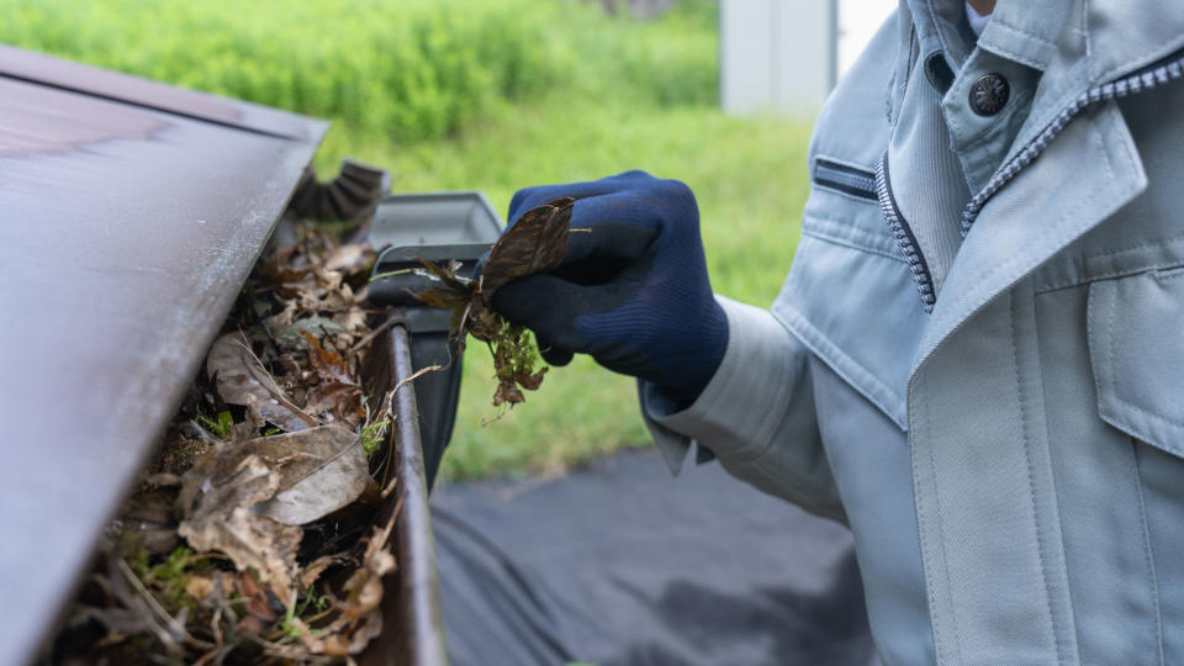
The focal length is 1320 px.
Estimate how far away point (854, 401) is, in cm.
70.4
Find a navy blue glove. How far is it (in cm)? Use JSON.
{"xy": [625, 285], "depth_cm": 69.6}
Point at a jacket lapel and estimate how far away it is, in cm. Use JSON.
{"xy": [1040, 216], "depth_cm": 57.7}
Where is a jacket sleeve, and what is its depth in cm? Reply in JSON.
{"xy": [752, 413], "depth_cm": 77.3}
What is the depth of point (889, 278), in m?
0.694
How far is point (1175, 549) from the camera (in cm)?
59.2
